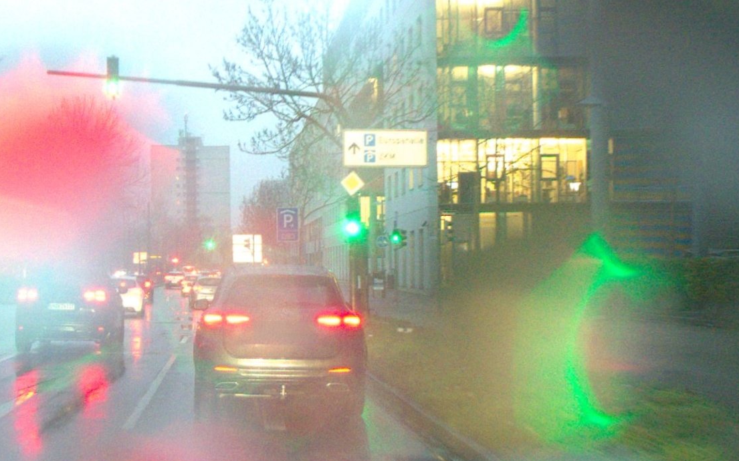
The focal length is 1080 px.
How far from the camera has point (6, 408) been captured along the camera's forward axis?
1173cm

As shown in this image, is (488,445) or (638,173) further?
(638,173)

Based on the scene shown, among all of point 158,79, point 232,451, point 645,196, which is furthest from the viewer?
point 645,196

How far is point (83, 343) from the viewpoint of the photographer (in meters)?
19.6

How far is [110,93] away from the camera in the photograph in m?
24.1

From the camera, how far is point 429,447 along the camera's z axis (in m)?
10.6

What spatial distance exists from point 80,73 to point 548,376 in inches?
602

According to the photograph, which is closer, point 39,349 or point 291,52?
point 39,349

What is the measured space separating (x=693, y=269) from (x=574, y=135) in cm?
663

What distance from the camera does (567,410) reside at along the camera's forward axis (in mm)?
9942

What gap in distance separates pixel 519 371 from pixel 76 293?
9.57 meters

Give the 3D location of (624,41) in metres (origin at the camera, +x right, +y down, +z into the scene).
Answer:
(12.63, -8.95, 55.17)

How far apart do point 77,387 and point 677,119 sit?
38.2 m

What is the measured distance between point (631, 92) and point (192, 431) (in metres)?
48.2

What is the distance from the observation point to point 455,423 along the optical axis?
10.3m

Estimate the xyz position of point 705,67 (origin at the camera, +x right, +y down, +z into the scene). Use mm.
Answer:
(16786, -7785, 55704)

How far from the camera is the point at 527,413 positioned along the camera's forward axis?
9.99 m

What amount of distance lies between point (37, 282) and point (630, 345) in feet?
35.5

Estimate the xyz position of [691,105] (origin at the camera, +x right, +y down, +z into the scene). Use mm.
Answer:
(15994, -5933, 55356)

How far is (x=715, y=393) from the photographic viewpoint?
1214cm

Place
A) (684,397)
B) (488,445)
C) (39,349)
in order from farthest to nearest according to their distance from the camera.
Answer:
(39,349) > (684,397) > (488,445)

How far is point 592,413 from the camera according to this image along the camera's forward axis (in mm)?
9827

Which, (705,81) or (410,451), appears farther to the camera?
(705,81)
